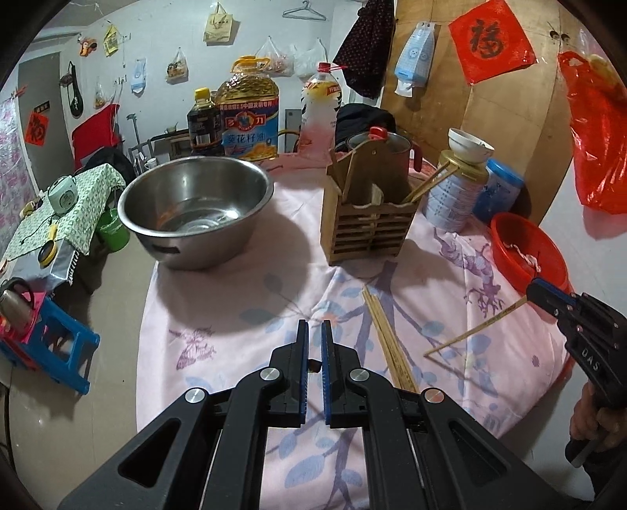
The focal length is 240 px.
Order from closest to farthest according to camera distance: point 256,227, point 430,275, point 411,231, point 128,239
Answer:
point 430,275 < point 256,227 < point 411,231 < point 128,239

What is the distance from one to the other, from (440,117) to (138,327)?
176.5 centimetres

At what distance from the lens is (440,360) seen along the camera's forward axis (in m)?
0.30

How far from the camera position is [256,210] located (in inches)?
12.86

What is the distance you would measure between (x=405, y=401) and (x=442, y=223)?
55.5 cm

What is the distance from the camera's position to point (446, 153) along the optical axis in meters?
0.45

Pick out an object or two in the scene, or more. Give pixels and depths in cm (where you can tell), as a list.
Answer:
- oil jug (248, 117): 47.9 cm
- pale chopstick (474, 329)
- wooden holder (368, 232): 38.4 cm

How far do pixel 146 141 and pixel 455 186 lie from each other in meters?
2.86

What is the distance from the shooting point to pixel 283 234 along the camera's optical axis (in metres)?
0.46

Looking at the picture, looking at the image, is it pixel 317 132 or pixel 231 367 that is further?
pixel 317 132

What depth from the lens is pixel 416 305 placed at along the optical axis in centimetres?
36.9

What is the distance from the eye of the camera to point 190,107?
1.83 metres

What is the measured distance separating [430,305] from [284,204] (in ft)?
1.21

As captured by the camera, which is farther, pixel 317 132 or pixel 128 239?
pixel 128 239

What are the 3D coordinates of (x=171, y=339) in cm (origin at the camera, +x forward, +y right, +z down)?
(28.4, -20.0, 10.1)

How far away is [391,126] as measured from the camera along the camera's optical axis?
3.493ft

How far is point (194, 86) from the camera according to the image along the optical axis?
1.67m

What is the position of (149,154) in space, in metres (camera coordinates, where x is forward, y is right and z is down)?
(1.841, -1.695, -1.148)
